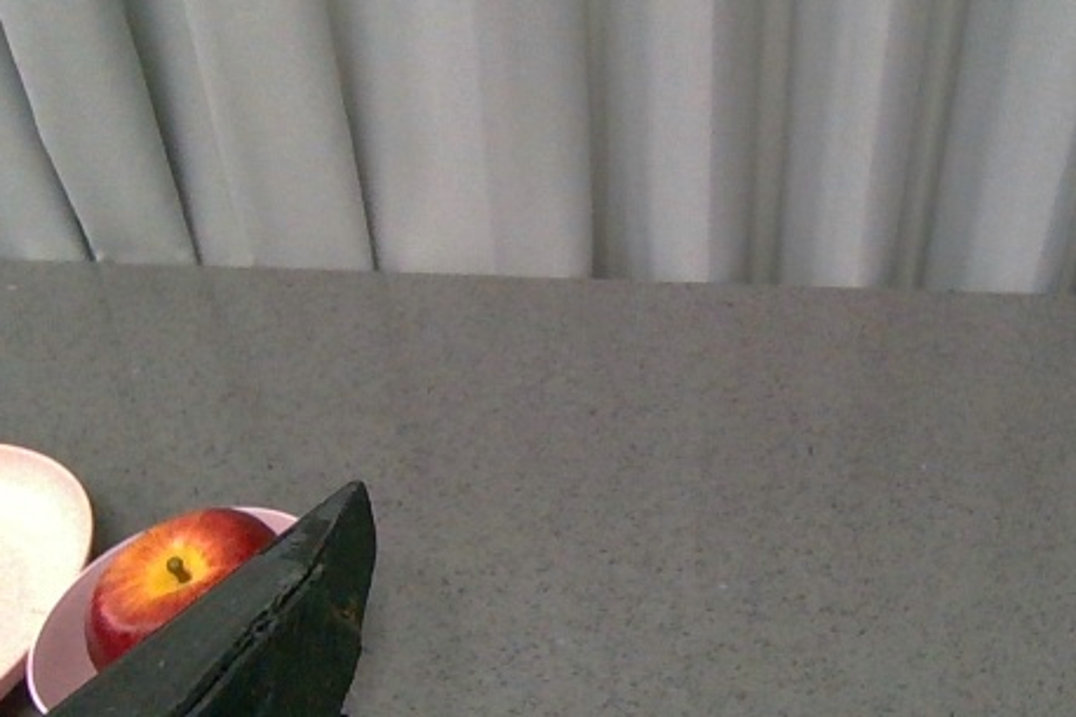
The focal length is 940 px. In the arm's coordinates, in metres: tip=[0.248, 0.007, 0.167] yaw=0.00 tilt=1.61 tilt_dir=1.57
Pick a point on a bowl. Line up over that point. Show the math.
Bowl: pixel (62, 661)
Where the gripper would land: below the image
Offset right in the image: about -0.266 m
Offset up in the image: about 0.196 m
Image right, in the arm's axes = (cos(yaw), sin(yaw)) = (cos(0.00), sin(0.00)) = (1.000, 0.000)
Image up, in the arm's axes = (-sin(yaw), cos(yaw)) = (0.000, 1.000)
Move = offset right * image right + offset up * image up = -0.266 * (1.000, 0.000) + 0.196 * (0.000, 1.000) = (-0.266, 0.196) m
New position = tip + move = (0.248, 0.007) + (-0.266, 0.196) = (-0.018, 0.203) m
Length of the move = sqrt((-0.266)^2 + 0.196^2) = 0.330 m
Lined up already (within 0.02 m)? 0.330 >= 0.02, so no
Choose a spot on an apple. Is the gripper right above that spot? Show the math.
Apple: pixel (172, 577)
Where the gripper would land: below the image
Offset right in the image: about -0.209 m
Offset up in the image: about 0.200 m
Image right, in the arm's axes = (cos(yaw), sin(yaw)) = (cos(0.00), sin(0.00)) = (1.000, 0.000)
Image up, in the arm's axes = (-sin(yaw), cos(yaw)) = (0.000, 1.000)
Move = offset right * image right + offset up * image up = -0.209 * (1.000, 0.000) + 0.200 * (0.000, 1.000) = (-0.209, 0.200) m
New position = tip + move = (0.248, 0.007) + (-0.209, 0.200) = (0.039, 0.207) m
Length of the move = sqrt((-0.209)^2 + 0.200^2) = 0.289 m
Lined up (within 0.02 m)? 0.289 >= 0.02, so no
